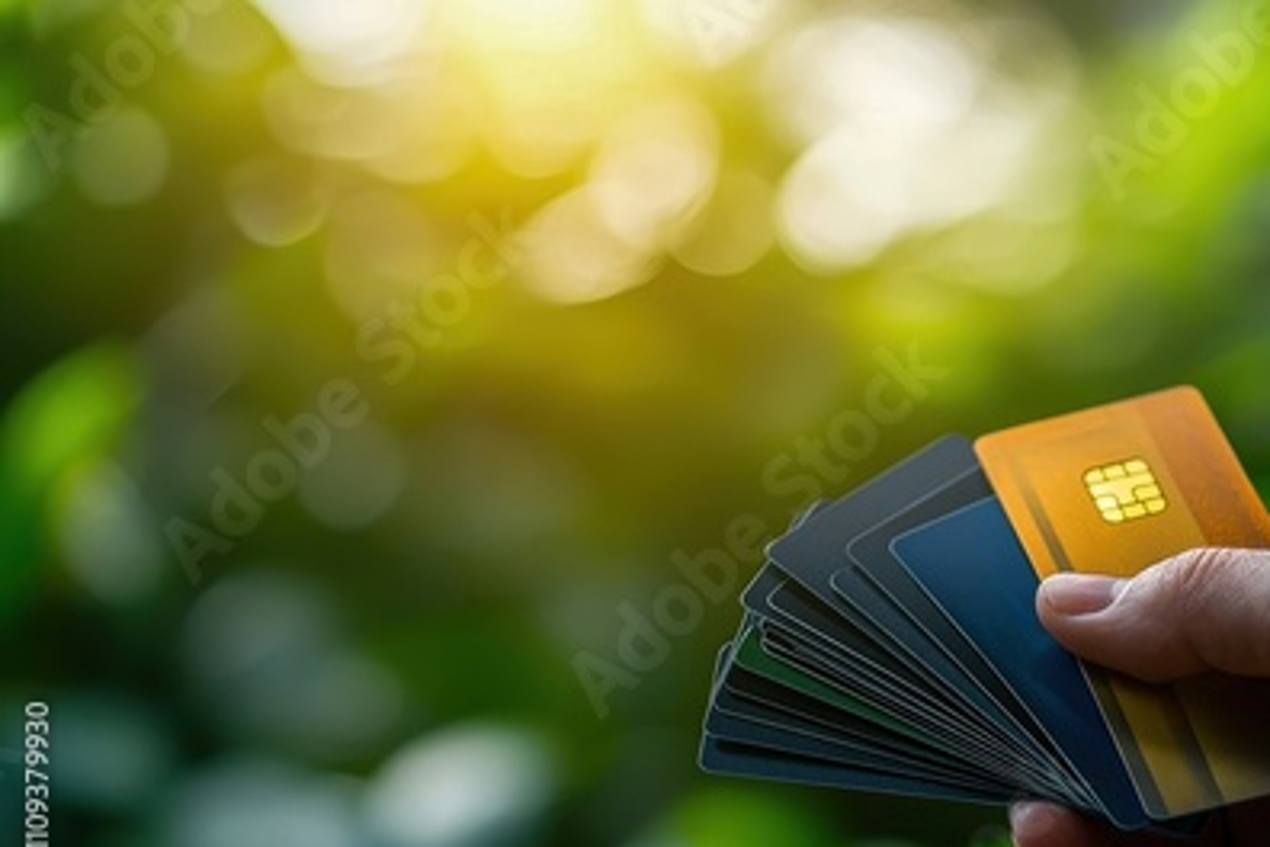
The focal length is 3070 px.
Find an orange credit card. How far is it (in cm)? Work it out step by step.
Position in the image: (1127, 530)
Edge pixels: (1088, 412), (1239, 800)
Size in pixels = √((1239 - 1088)² + (800 - 412)²) = 416 px
True size ≈ 8.6 cm
Depth = focal length · true size / size in pixels = 3070 · 8.6 / 416 = 63.5 cm
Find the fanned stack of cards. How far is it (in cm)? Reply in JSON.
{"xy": [973, 646], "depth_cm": 60.7}
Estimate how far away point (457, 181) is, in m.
0.85
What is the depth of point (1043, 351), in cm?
81.5
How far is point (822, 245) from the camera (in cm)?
84.8
